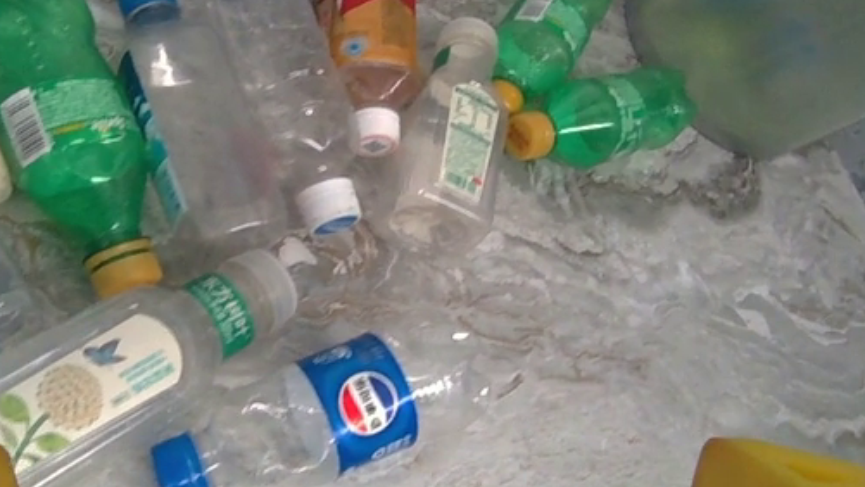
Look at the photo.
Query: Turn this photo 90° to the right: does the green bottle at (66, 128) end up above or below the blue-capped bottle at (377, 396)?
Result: above
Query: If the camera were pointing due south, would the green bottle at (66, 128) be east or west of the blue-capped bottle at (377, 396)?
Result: east
